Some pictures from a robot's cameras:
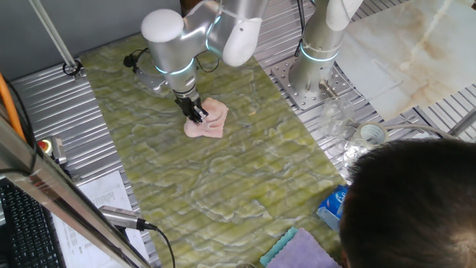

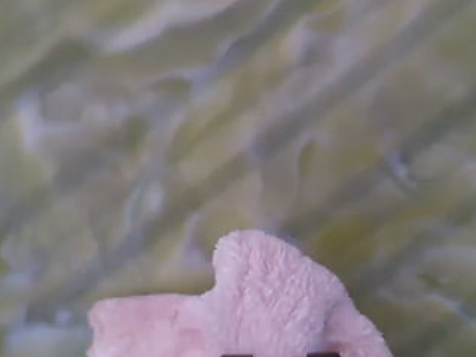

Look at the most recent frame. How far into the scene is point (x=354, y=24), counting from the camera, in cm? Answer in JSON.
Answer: {"result_cm": 28.5}
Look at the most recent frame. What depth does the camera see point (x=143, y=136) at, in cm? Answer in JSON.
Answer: {"result_cm": 29.2}
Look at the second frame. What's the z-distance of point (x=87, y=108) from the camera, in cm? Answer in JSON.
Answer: {"result_cm": 29.0}
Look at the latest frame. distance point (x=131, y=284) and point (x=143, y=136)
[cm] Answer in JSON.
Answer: {"result_cm": 6.6}
